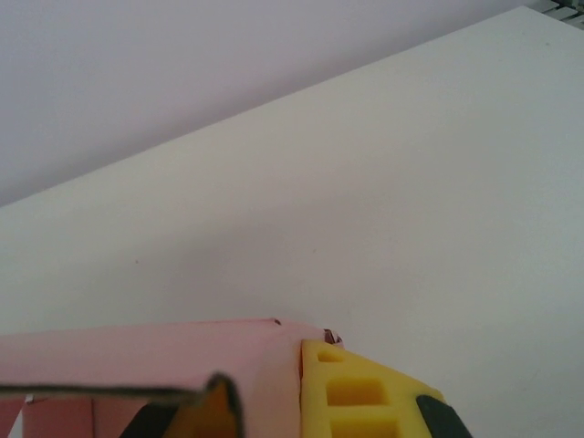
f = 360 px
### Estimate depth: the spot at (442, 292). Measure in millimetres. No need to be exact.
About 236 millimeters.

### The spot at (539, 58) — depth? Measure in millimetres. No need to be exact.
About 362 millimeters.

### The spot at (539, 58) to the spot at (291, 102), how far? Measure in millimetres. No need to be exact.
About 263 millimeters.

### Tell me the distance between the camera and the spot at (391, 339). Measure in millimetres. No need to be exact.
About 225 millimeters.

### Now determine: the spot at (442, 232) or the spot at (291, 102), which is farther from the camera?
The spot at (291, 102).

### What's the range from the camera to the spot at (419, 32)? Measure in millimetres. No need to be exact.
About 451 millimeters.

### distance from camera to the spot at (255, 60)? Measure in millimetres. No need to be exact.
About 425 millimeters.

